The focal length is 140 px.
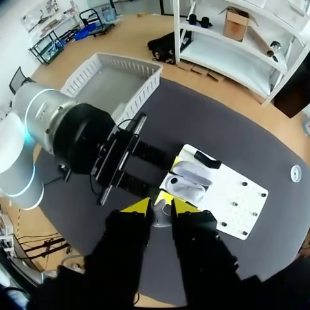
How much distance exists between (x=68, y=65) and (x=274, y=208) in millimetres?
2892

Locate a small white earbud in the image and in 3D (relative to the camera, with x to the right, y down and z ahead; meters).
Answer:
[161,219], at (0.004, 0.052, 0.101)

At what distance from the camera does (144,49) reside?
155.2 centimetres

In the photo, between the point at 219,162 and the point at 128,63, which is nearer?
the point at 219,162

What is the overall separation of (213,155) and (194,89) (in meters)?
1.164

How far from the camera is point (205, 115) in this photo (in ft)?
1.230

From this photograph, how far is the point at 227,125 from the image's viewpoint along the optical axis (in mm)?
359

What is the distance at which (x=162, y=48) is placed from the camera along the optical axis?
1.254 meters

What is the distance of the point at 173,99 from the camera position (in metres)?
0.401

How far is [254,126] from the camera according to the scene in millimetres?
347

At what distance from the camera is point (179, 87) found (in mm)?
411

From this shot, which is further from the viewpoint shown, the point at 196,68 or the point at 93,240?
the point at 196,68

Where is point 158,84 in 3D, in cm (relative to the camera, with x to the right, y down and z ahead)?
(0.6, -23.6, 41.4)

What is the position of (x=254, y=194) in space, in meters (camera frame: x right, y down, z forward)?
(0.276, 0.115, 0.296)

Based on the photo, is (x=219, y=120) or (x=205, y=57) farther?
(x=205, y=57)

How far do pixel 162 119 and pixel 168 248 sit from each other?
1.185 feet

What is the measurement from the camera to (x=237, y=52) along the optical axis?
112.2cm

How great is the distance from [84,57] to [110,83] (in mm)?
2045
